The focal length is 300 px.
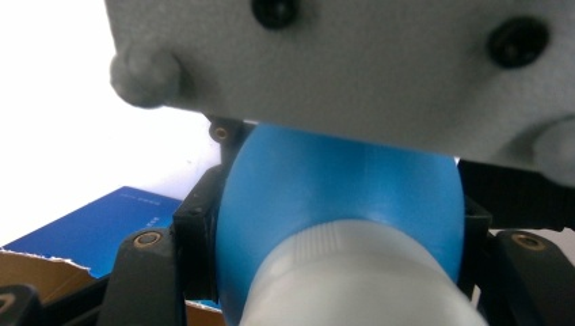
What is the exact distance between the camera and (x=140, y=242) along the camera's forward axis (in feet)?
0.227

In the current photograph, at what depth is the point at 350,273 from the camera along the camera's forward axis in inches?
1.84

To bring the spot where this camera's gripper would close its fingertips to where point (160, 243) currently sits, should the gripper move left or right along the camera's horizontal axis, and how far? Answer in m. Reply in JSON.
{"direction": "left", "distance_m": 0.039}

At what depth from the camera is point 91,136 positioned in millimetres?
357

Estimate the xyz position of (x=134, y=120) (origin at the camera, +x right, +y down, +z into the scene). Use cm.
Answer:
(-18.2, -5.2, 35.0)

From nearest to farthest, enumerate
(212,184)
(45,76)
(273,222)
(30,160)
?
1. (273,222)
2. (212,184)
3. (45,76)
4. (30,160)

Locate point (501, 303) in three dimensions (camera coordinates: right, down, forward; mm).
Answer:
(45, 29, 61)

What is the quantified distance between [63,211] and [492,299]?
469 mm

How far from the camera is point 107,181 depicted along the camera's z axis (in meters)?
0.371

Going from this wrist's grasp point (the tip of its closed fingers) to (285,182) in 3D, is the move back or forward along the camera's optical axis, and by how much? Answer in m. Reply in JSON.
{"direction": "back", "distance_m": 0.049}

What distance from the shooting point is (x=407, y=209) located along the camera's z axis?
6.3cm

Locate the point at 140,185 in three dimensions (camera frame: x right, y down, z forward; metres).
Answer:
(-0.186, 0.028, 0.370)

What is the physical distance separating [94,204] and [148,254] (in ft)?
0.986

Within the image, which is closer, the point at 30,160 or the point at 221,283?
the point at 221,283

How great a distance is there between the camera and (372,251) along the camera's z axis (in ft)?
0.170

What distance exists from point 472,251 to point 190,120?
0.325 metres

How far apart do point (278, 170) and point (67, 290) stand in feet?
1.159

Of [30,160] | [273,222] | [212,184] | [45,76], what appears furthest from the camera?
[30,160]

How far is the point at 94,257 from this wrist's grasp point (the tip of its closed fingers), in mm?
209

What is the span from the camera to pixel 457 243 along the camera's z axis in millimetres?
70

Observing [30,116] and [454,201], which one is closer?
[454,201]

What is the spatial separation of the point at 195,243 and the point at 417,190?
0.054 metres

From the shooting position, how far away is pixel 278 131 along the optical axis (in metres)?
0.067

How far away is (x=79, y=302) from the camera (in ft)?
0.205

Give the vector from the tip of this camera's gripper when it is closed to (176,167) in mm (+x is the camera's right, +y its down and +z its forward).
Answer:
(-146, -2, 249)

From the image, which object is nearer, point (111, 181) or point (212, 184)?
point (212, 184)
